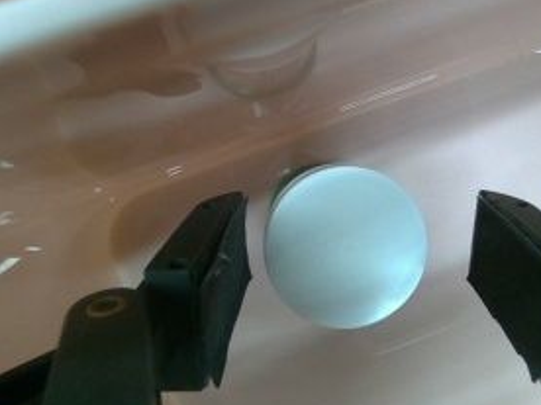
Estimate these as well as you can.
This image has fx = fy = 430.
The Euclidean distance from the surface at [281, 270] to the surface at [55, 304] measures 4 inches.
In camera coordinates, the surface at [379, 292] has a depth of 4 inches.
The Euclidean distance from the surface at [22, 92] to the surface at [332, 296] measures 4 inches.
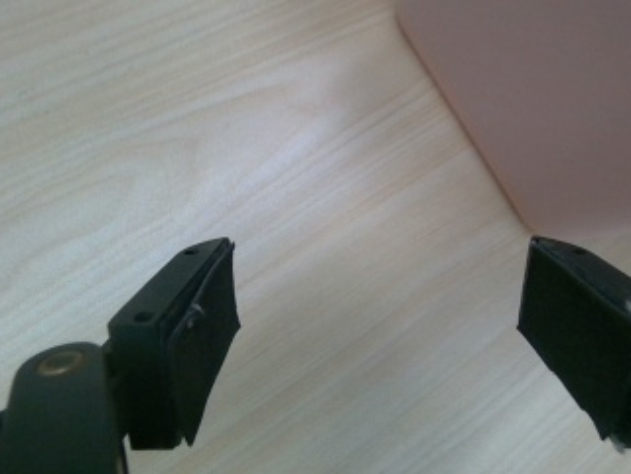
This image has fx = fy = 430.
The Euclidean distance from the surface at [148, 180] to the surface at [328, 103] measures 3 inches.
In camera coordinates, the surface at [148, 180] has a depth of 7 inches.
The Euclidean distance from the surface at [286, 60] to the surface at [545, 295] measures 6 inches.
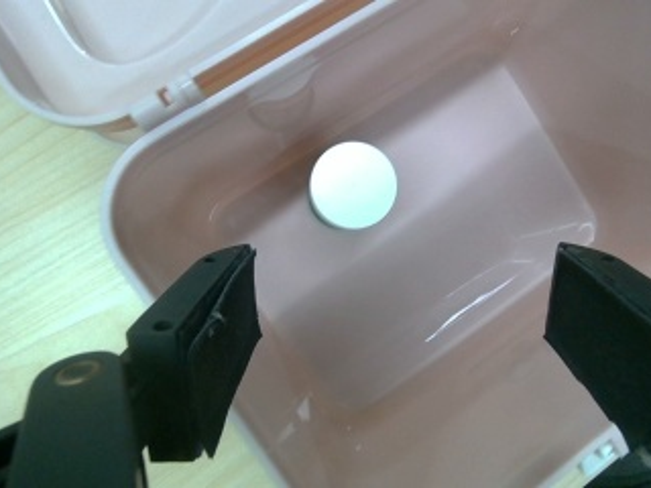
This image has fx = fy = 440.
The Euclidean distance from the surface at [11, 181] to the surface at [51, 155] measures 1 inch.
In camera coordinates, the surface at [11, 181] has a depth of 10 inches.
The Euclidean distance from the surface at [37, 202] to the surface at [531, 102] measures 11 inches.
